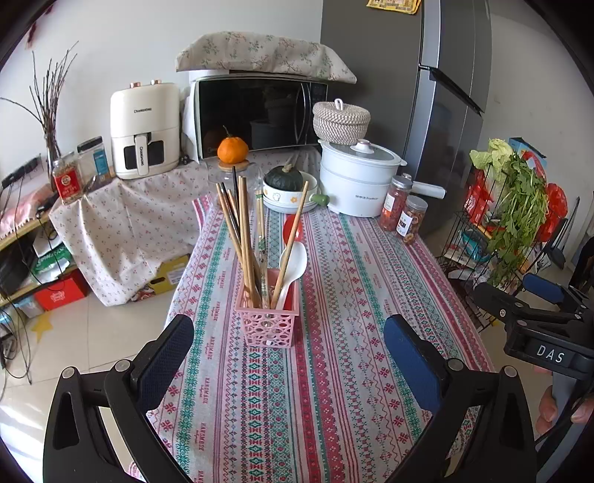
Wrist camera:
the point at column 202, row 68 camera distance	40.1 cm
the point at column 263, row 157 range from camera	75.7 cm
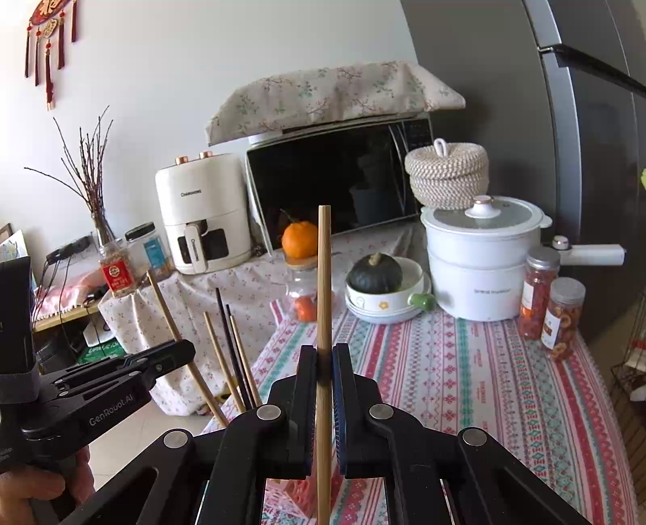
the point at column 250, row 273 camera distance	76.0 cm
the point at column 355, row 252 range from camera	78.3 cm
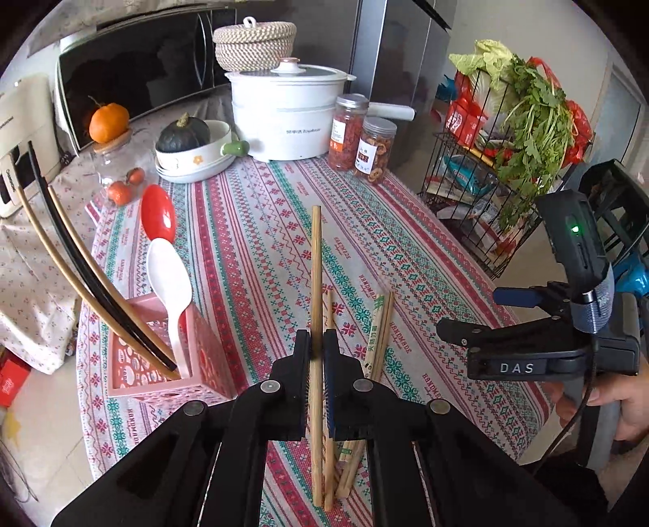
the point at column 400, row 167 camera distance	115.4 cm
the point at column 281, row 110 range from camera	35.8 cm
